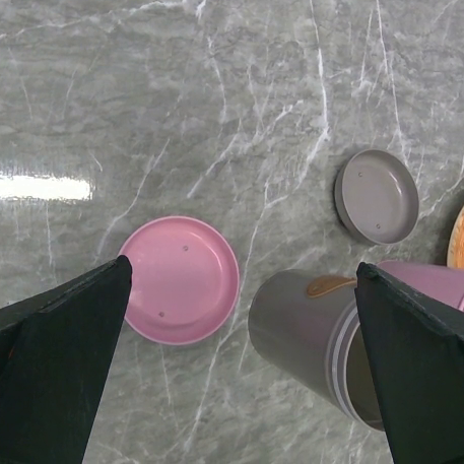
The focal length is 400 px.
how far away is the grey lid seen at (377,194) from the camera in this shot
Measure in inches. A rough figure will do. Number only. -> 19
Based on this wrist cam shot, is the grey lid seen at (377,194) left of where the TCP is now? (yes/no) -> no
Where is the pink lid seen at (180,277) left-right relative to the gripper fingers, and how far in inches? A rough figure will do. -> left by 3
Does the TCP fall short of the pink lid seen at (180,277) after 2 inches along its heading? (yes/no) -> yes
